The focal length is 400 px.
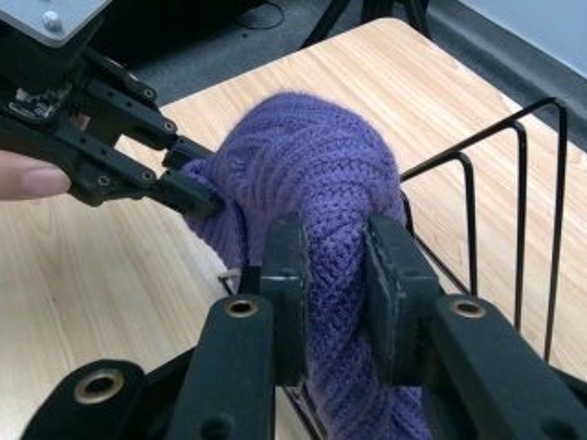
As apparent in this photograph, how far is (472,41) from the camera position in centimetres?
146.1

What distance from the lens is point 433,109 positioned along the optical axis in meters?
0.42

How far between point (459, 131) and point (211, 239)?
0.29 metres

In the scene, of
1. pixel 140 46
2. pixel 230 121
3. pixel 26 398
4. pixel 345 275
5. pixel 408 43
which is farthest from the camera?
pixel 140 46

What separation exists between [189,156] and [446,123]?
0.943 feet

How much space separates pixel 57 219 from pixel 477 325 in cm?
38.5

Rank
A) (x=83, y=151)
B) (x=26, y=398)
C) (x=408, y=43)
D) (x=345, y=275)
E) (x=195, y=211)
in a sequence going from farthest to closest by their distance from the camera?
(x=408, y=43)
(x=26, y=398)
(x=195, y=211)
(x=83, y=151)
(x=345, y=275)

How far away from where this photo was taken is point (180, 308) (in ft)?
1.02

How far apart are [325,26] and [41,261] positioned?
4.138 ft

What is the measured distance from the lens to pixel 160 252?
340 mm

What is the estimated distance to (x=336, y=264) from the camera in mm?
91

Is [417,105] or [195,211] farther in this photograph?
[417,105]

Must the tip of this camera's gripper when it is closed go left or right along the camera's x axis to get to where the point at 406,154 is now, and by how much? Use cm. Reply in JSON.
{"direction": "right", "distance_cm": 10.0}

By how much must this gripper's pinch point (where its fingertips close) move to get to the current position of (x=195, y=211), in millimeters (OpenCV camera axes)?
(-64, -11, 109)

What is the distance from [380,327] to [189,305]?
258mm

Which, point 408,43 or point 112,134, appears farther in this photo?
point 408,43

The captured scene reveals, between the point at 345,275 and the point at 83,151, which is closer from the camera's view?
the point at 345,275

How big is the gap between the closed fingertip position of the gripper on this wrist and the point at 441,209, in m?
0.27

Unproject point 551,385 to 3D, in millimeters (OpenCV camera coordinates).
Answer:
(34, 22, 51)

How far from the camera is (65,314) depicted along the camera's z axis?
312mm

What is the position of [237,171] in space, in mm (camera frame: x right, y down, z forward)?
(-25, -22, 180)

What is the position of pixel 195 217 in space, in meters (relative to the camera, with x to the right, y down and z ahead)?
(-0.055, -0.002, 0.226)

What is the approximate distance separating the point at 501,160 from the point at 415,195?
0.320 feet

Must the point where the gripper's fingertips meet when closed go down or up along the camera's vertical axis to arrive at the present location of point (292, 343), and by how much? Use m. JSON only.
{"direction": "down", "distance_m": 0.018}

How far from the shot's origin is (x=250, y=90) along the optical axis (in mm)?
448

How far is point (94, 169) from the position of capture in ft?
0.62

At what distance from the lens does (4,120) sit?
6.53 inches
